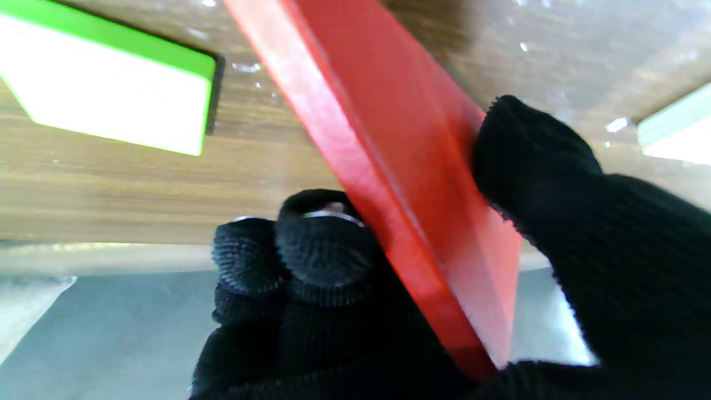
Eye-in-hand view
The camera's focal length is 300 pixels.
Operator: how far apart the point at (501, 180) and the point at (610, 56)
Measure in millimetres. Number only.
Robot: 53
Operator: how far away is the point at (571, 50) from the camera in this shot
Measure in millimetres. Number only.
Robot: 85
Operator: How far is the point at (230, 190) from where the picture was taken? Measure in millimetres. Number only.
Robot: 181
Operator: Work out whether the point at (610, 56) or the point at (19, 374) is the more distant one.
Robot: point at (19, 374)
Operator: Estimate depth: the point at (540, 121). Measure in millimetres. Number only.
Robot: 73
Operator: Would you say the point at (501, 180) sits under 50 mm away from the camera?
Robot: Nope
